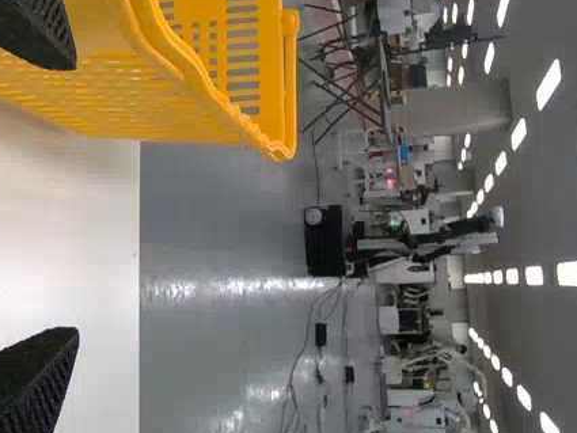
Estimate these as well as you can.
Query: Camera distance of the surface at column 322, row 178? Say it as you would aloud.
Result: five hundred forty-three centimetres
Query: Along the viewing direction, how far away is the surface at column 258, row 344? Say it as you would aloud.
Result: three hundred nineteen centimetres
Query: From this vantage point, how far off is the surface at column 291, row 259? Say it as you would aloud.
Result: four hundred three centimetres
